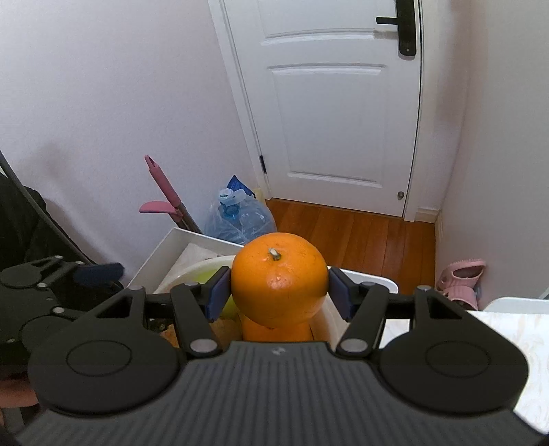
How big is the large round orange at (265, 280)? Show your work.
Real size ≈ 4.8 cm
Endpoints: (231, 280), (327, 280)
Size in the image = 327 - 231 = 96 px
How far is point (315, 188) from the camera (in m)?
1.348
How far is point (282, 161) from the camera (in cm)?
130.1
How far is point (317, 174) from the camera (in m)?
1.274
